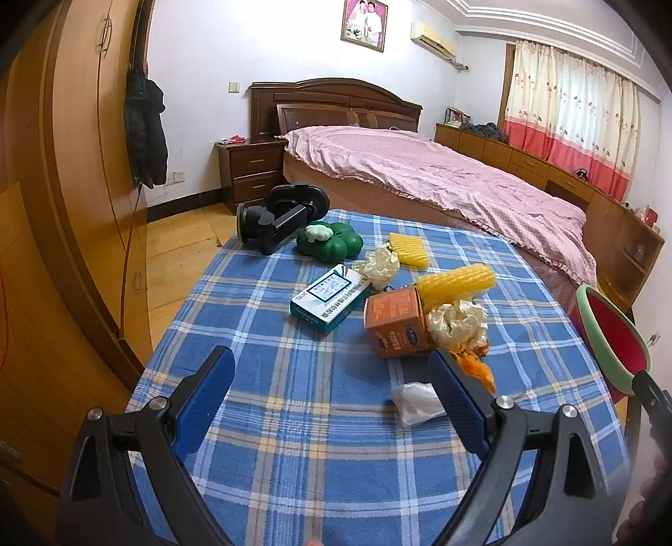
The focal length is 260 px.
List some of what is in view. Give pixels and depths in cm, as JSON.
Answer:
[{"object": "white crumpled scrap", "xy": [413, 401], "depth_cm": 17.3}, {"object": "bench", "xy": [294, 420], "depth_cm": 18.0}]

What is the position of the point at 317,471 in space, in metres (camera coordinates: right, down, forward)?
(-0.011, 0.139, 0.148)

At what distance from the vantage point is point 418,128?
280.1 cm

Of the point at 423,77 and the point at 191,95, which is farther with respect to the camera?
the point at 423,77

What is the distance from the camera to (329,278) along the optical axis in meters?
0.296

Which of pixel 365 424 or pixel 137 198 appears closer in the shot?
pixel 365 424

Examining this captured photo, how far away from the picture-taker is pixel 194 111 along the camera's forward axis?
1388 millimetres

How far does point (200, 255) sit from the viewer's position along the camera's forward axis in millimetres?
1318

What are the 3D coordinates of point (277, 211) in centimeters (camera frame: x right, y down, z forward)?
(-9.6, -11.6, 43.1)

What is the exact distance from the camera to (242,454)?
15.1cm

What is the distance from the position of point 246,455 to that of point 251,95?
7.142 feet

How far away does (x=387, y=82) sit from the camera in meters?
2.174

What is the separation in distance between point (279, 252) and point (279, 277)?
6.0 centimetres

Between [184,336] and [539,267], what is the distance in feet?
3.108

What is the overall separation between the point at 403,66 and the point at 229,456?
10.965 feet

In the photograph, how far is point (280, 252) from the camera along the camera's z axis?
0.371 meters

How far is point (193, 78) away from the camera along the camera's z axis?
1.227 metres

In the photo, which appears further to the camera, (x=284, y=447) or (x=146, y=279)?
(x=146, y=279)
